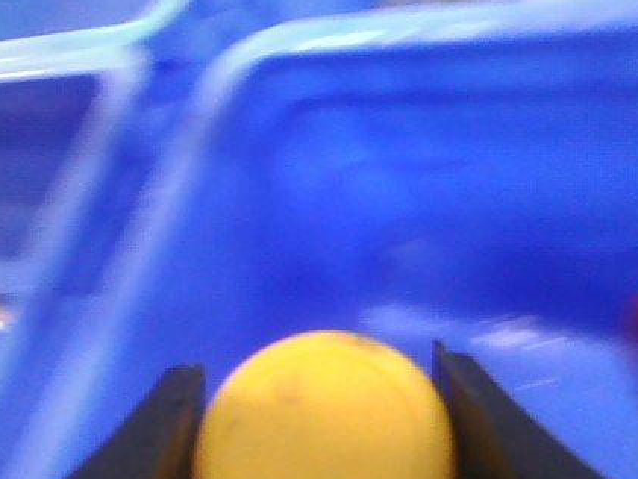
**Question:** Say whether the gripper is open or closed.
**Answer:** The gripper is partly open, with its fingers on either side of a rounded yellow object.

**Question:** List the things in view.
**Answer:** rounded yellow object, dark gripper fingers, blue bins

**Question:** How much is the distance from the spot at pixel <514, 103> to the spot near <323, 460> in centimetres? Number only.
**Answer:** 17.3

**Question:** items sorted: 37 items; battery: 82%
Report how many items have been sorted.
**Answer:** 37 items have been sorted.

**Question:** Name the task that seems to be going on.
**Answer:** moving a yellow object into or out of a blue bin

**Question:** Depth reading at the spot at pixel <344, 94> in centimetres? Number only.
**Answer:** 26.5

**Question:** How far from the camera would you say the spot at pixel <288, 344> is in centimetres? Number only.
**Answer:** 10.1

